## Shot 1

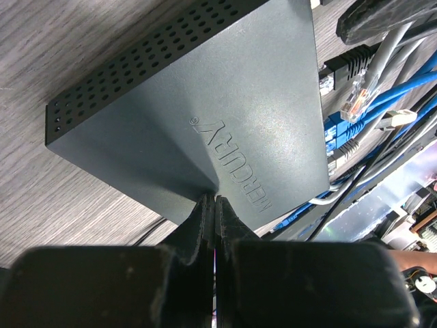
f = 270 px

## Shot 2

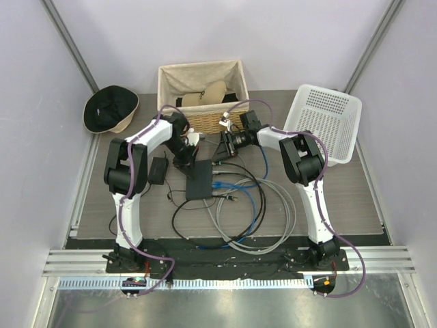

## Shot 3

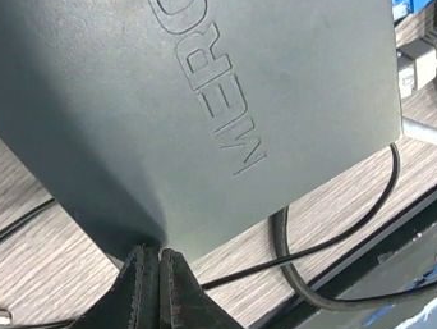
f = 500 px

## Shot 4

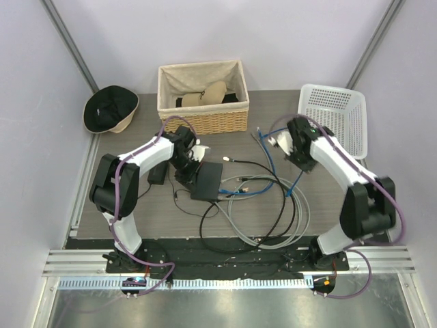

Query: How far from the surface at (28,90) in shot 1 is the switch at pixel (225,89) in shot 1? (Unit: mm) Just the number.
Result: 71
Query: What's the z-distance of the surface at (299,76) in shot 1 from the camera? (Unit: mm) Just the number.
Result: 104
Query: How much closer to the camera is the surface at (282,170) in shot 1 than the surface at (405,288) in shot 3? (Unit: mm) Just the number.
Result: 206
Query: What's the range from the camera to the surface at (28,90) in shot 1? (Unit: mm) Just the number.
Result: 96
